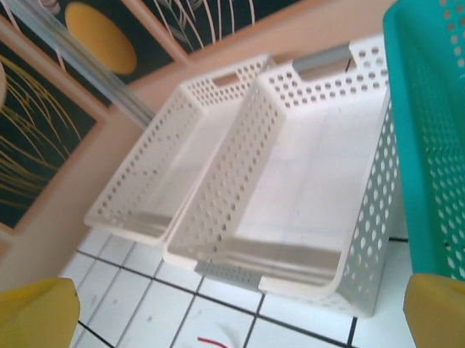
How does the arm need to move the fingertips, in the gripper frame, to reach the teal basket at [445, 28]?
Answer: 21.2 cm right, 5.2 cm up and 29.7 cm forward to reach the teal basket at [445, 28].
